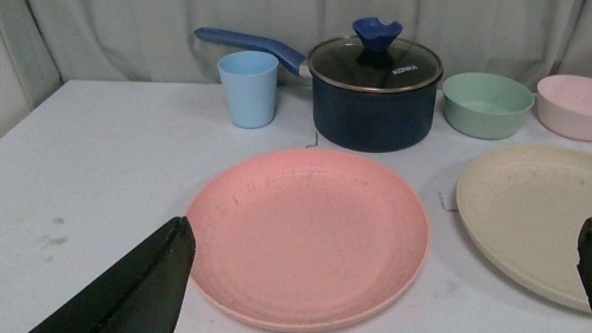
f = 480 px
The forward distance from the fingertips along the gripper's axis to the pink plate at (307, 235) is 267 millimetres.
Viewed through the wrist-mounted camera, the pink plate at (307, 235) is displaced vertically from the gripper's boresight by 257 millimetres down.
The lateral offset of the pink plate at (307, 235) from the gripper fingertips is 33 millimetres to the left.
